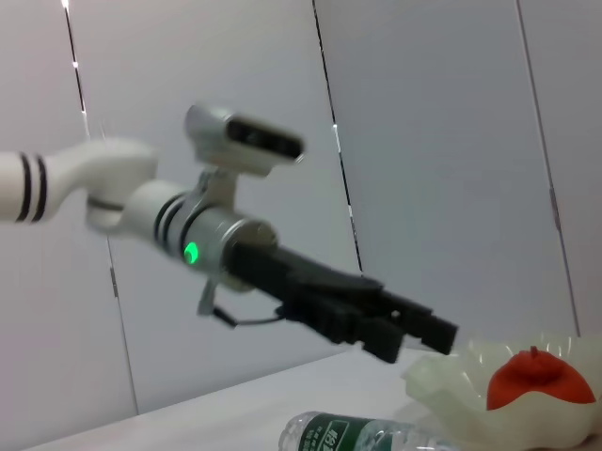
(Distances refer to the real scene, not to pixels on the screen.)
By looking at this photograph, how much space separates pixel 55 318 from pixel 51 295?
1.25 inches

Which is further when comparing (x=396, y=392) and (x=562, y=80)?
(x=396, y=392)

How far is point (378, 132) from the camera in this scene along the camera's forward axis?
90.1cm

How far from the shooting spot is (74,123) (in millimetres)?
823

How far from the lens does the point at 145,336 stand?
2.756 feet

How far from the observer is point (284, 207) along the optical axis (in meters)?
0.95

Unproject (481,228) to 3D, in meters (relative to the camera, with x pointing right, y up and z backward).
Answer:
(0.227, -0.003, -0.748)

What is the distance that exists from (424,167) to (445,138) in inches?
2.30

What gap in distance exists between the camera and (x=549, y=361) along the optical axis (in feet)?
1.63

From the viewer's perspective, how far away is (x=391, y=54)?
0.85 metres

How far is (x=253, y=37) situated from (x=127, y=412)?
2.028 ft

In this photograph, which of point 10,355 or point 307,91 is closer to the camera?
point 10,355

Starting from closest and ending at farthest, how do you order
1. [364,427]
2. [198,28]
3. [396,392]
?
[364,427], [396,392], [198,28]

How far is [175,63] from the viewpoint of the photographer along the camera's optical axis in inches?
35.08

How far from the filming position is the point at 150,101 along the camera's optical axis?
2.856 feet

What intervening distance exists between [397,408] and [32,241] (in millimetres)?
533

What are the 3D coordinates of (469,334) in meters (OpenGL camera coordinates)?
(0.226, -0.149, -0.797)

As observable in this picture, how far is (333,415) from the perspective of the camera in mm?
459

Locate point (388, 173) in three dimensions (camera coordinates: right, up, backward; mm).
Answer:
(127, 84, -896)

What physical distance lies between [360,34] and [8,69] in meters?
0.52

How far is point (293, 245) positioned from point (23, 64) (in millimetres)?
477

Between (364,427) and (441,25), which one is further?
(441,25)

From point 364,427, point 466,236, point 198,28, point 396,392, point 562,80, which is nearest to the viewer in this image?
point 364,427
